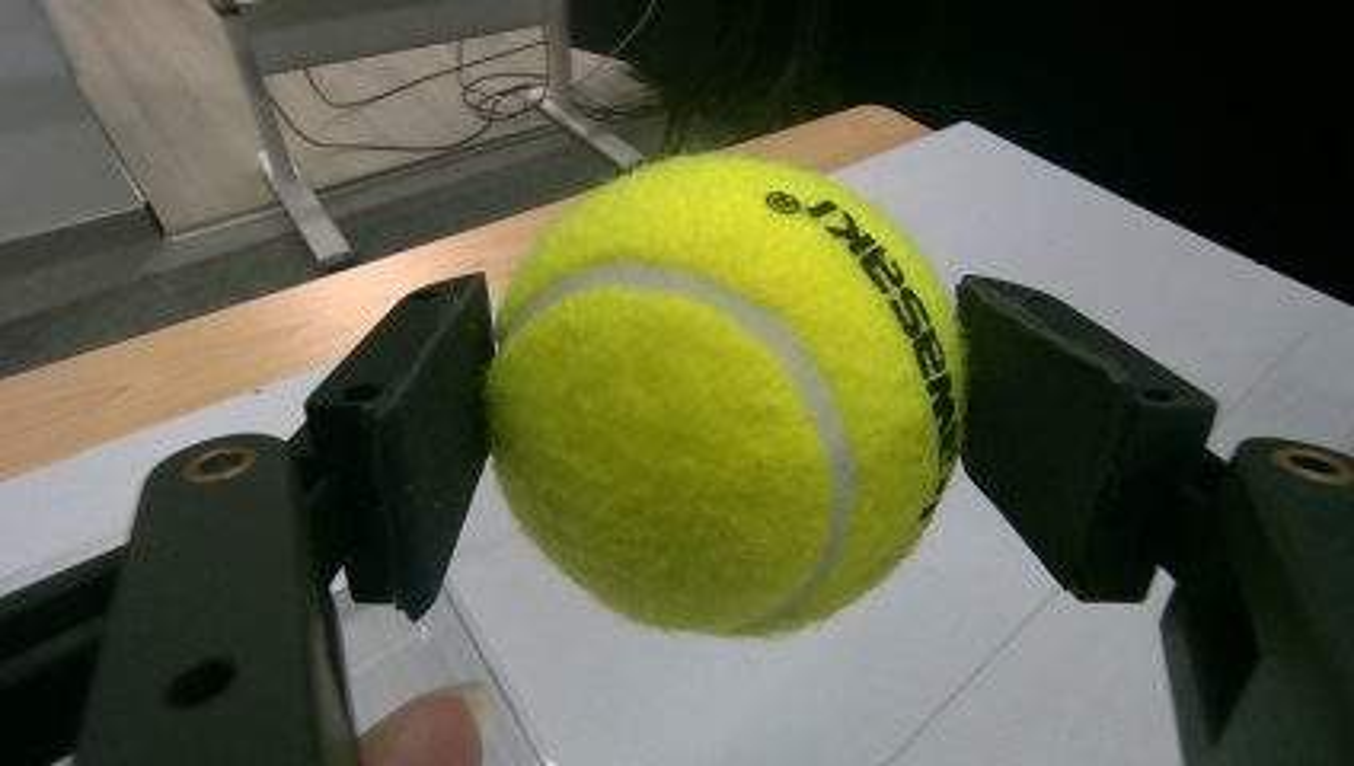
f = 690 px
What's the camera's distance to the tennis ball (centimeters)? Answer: 8.2 cm.
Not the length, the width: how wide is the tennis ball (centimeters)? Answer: 6.7 cm.
